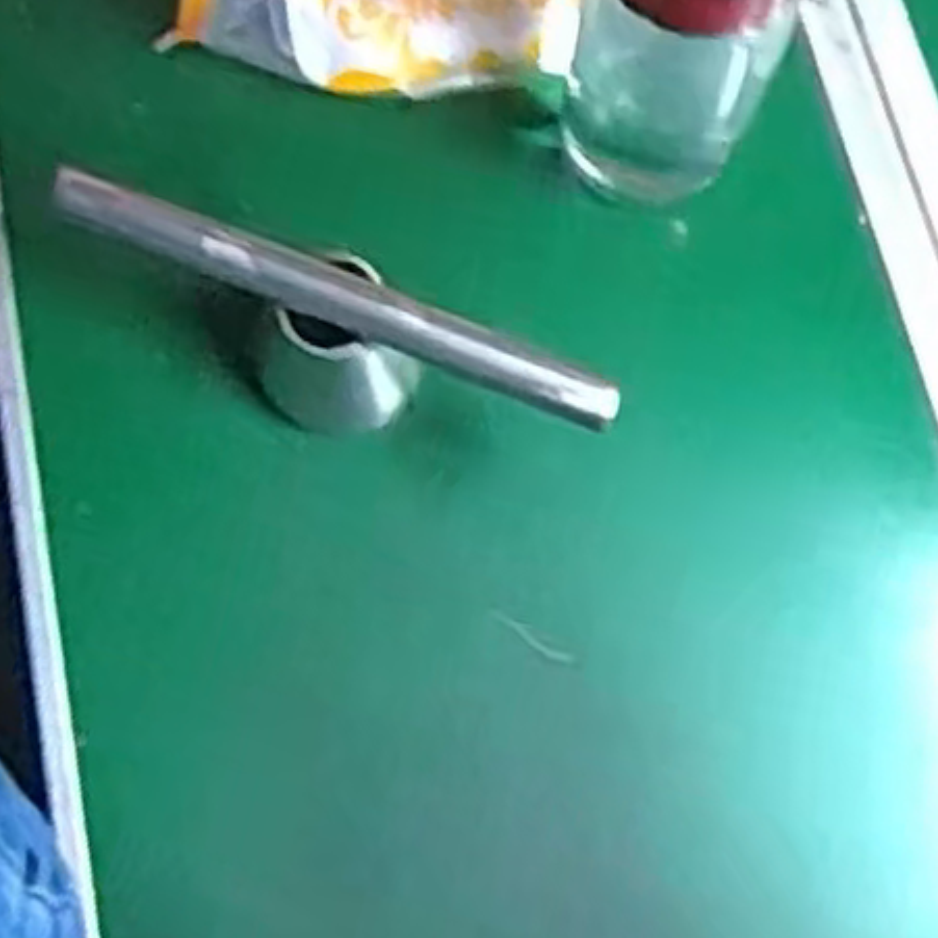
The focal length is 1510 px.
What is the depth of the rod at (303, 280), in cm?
50.0
